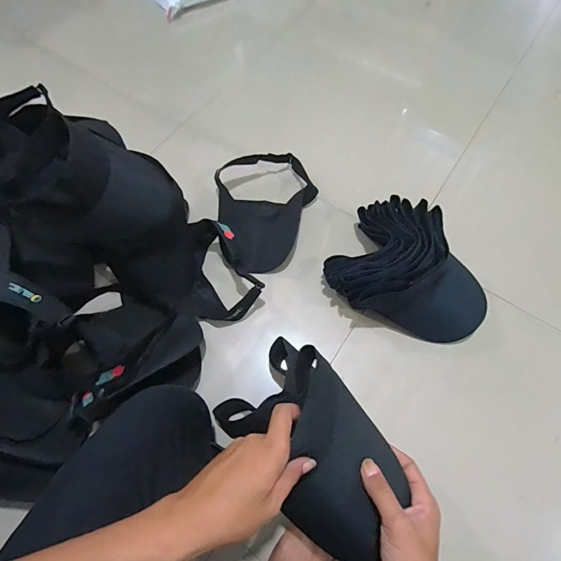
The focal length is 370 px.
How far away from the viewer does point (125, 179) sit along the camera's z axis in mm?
582

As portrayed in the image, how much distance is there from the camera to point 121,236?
2.047ft

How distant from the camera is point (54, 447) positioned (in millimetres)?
589

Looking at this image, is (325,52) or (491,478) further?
(325,52)

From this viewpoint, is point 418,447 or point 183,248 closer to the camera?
point 418,447

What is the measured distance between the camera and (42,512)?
1.400ft

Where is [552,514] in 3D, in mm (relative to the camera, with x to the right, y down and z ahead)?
(420, 361, 564)

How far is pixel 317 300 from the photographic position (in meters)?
0.707

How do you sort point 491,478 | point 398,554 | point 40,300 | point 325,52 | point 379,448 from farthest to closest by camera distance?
point 325,52 > point 491,478 > point 40,300 > point 379,448 > point 398,554

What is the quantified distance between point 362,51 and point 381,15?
0.158 m

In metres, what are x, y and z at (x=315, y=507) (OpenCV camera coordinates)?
(0.039, 0.253, 0.408)

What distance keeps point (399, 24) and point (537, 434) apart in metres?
1.081

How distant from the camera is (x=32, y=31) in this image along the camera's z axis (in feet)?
3.542

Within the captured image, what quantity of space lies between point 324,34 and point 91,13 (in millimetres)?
703

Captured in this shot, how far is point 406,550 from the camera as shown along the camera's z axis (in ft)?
1.126

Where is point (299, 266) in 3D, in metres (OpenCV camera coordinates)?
(0.039, -0.029, 0.730)

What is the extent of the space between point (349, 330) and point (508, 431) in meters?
0.308

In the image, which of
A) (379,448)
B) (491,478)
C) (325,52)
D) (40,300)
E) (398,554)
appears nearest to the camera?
(398,554)

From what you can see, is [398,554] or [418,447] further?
[418,447]

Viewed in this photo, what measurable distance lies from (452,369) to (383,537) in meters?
0.360

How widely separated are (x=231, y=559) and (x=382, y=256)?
0.527m

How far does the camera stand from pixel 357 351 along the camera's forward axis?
0.630 metres

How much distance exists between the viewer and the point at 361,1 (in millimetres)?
1074
